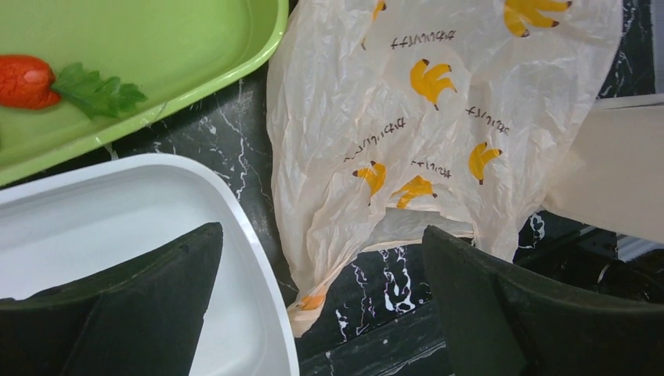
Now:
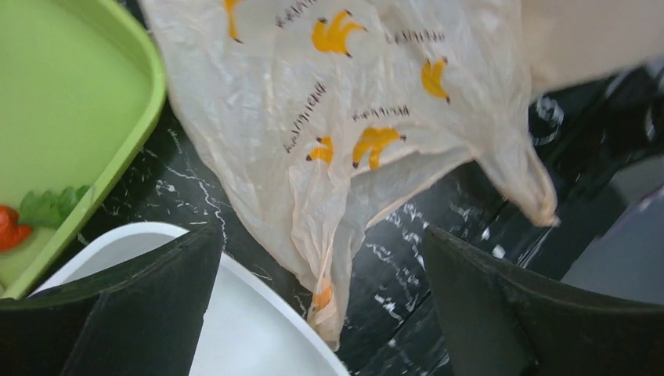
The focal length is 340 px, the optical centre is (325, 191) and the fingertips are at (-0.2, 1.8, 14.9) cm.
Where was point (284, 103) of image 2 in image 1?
[368, 121]
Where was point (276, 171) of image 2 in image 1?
[326, 172]
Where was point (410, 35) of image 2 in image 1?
[484, 116]
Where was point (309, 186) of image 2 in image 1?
[345, 198]
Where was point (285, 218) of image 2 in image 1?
[307, 214]
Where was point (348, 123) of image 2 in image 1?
[408, 165]
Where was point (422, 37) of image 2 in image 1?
[494, 122]
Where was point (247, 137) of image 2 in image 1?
[326, 135]
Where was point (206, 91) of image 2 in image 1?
[315, 75]
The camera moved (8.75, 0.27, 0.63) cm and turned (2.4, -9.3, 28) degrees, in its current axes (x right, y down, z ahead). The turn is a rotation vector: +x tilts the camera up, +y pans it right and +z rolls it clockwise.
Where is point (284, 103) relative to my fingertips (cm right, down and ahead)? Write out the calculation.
Match in image 1: (368, 121)
Lens distortion: small
Without the rotation = (368, 121) rotated by (-2.4, 9.3, -28) degrees = (387, 108)
Shift in x = 387 − 284 = 103 px
Pixels from centre = 387 − 325 = 62 px
Depth = (focal length × move right − pixels from centre × move ahead) / shift = (340 × 8.75 − 62 × 0.63) / 103 = (2975 − 39.06) / 103 = 2935.94 / 103 = 28.5 cm
Right of the camera = (x − centre x) × depth / focal length = (284 − 325) × 28.5 / 340 = -3.4 cm
Down from the camera = (y − centre y) × depth / focal length = (103 − 191) × 28.5 / 340 = -7.4 cm
From the fingertips = (right, down, depth) − fingertips = (-3.4, -7.4, 28.5) − (-0.2, 1.8, 14.9) = (-3.2, -9.2, 13.6) cm
Is that point where the fingertips would close? no
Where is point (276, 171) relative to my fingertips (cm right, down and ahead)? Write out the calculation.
Match in image 1: (326, 172)
Lens distortion: small
Without the rotation = (326, 172) rotated by (-2.4, 9.3, -28) degrees = (374, 174)
Shift in x = 374 − 276 = 98 px
Pixels from centre = 374 − 325 = 49 px
Depth = (focal length × move right − pixels from centre × move ahead) / shift = (340 × 8.75 − 49 × 0.63) / 98 = (2975 − 30.87) / 98 = 2944.13 / 98 = 30.0 cm
Right of the camera = (x − centre x) × depth / focal length = (276 − 325) × 30.0 / 340 = -4.3 cm
Down from the camera = (y − centre y) × depth / focal length = (171 − 191) × 30.0 / 340 = -1.8 cm
From the fingertips = (right, down, depth) − fingertips = (-4.3, -1.8, 30.0) − (-0.2, 1.8, 14.9) = (-4.1, -3.6, 15.1) cm
Is that point where the fingertips would close? no
